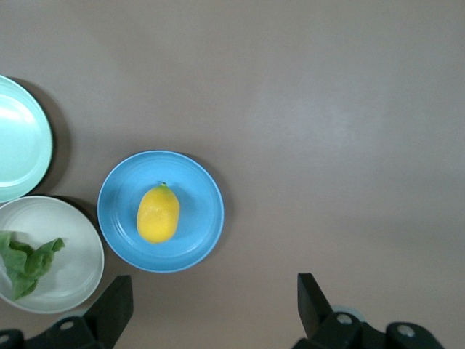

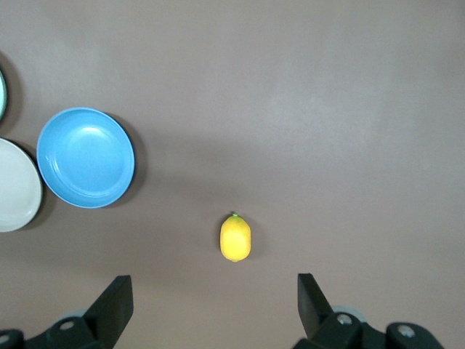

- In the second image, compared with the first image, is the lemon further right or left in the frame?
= right
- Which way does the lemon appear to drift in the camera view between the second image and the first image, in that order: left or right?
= left
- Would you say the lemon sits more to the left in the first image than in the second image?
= yes
